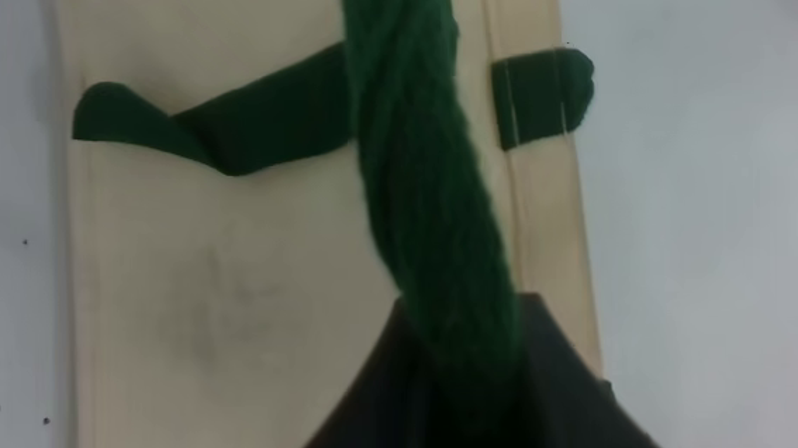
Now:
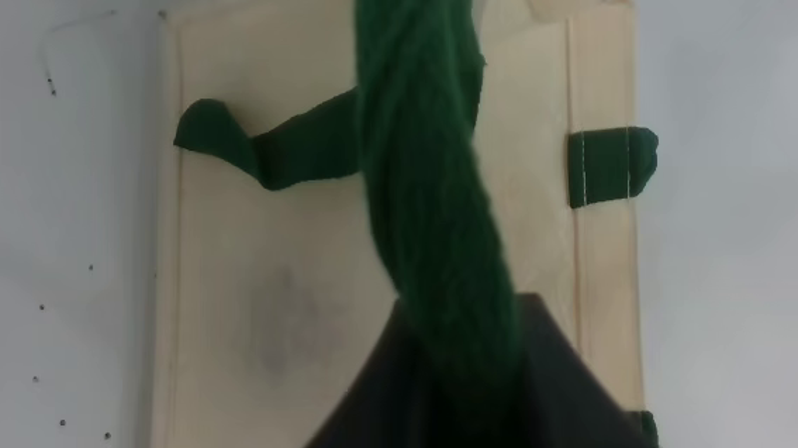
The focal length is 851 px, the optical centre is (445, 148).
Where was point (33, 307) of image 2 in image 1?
out of view
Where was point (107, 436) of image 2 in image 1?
[46, 421]
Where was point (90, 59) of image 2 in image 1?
[20, 12]
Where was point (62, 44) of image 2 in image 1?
out of view
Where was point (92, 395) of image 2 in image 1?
[25, 376]
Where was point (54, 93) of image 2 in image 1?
out of view
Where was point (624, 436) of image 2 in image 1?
on the gripper
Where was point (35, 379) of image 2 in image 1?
out of view
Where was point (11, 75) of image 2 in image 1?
out of view
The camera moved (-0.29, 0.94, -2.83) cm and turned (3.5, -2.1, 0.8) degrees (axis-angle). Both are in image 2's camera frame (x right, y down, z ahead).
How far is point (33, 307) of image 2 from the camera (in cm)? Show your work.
Same point in image 1: out of view, so can't triangulate
Depth by eye ≈ 41.9 cm
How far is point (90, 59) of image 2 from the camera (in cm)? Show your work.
Same point in image 1: (20, 12)
Lens distortion: small
With the camera's turn undone = (20, 12) rotated by (-3.5, 2.1, -0.8) degrees = (60, 72)
Shift in x = 60 − 90 = -30 px
Pixels from centre = 60 − 445 = -385 px
Depth = (focal length × move right − pixels from centre × move ahead) ÷ shift = (851 × (-0.29) − (-385) × (-2.83)) ÷ (-30) = (-246.79 − 1089.55) ÷ (-30) = -1336.34 ÷ (-30) = 44.5 cm
